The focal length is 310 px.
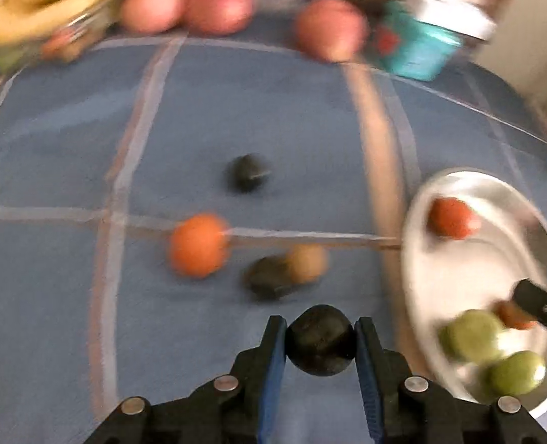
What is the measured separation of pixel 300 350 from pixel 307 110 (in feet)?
0.697

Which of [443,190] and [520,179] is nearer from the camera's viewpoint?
[443,190]

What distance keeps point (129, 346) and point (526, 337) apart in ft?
1.085

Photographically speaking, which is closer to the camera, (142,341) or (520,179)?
(142,341)

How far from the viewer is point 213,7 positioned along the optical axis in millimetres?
266

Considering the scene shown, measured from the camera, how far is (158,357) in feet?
0.524

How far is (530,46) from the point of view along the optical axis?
0.371m

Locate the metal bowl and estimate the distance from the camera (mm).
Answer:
(418, 210), 203 mm

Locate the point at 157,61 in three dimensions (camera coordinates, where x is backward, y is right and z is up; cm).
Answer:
(-26.2, -11.8, 15.7)

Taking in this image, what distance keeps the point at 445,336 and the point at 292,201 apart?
153 mm

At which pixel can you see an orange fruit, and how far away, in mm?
(199, 245), 168 mm

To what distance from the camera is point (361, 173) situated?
243 mm

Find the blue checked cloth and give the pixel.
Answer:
(33, 169)

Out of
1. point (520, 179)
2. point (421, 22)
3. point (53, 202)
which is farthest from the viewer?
point (520, 179)

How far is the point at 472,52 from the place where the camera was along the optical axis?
0.359 m

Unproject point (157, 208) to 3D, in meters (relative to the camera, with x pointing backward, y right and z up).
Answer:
(-0.200, -0.078, 0.010)

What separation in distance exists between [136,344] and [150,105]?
0.187m

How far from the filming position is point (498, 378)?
0.170 m

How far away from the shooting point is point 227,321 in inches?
6.97

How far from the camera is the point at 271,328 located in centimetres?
10.7

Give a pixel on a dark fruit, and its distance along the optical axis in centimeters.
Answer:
[320, 346], 10.6 centimeters
